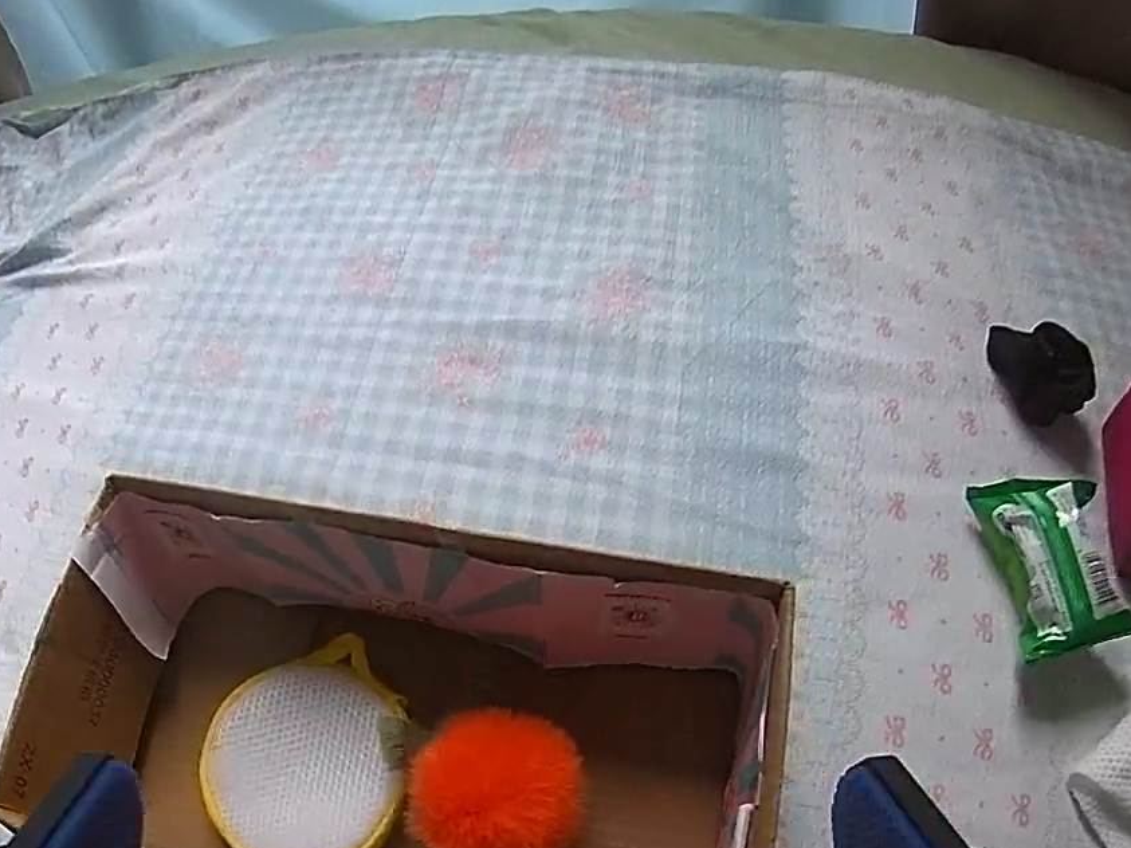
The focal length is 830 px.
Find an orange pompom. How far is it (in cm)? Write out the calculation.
Position in the image: (494, 797)
Edges: (406, 790), (584, 804)
Size in pixels = √((584 - 406)² + (804 - 790)²) = 179 px
True size ≈ 7.3 cm
Distance = focal length × true size / size in pixels = 830 × 7.3 / 179 = 33.8 cm
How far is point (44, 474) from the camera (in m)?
0.511
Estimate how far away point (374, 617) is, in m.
0.414
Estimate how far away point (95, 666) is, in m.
0.365
